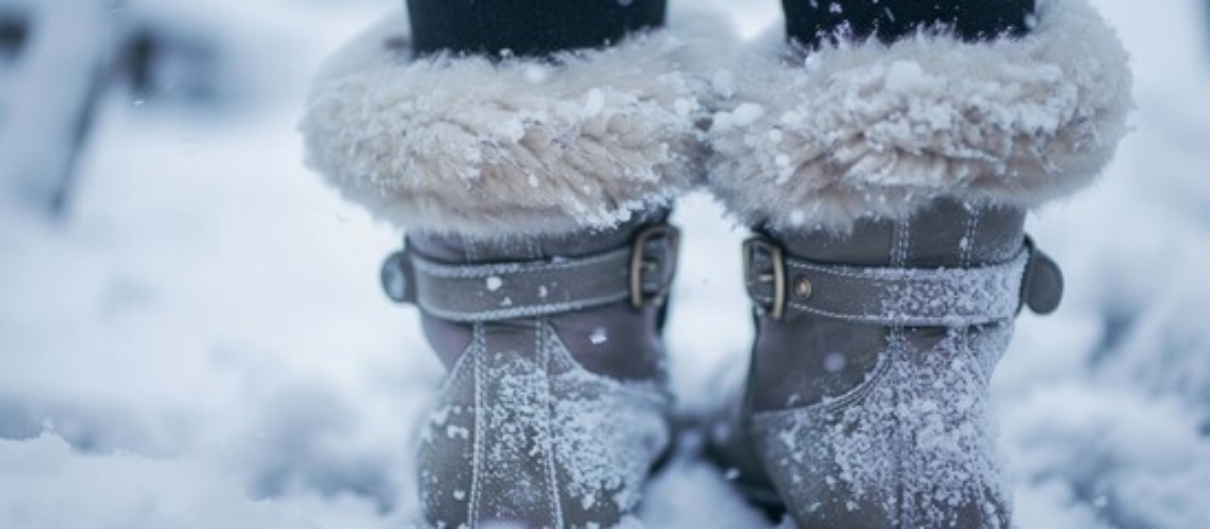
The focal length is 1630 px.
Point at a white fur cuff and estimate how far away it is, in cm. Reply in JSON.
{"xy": [505, 133], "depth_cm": 59.4}
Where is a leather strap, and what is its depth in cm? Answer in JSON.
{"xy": [900, 289], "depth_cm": 59.8}
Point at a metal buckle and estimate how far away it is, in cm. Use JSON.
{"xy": [651, 265], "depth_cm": 66.5}
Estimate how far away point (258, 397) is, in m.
0.774
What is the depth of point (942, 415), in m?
0.598
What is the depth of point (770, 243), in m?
0.633
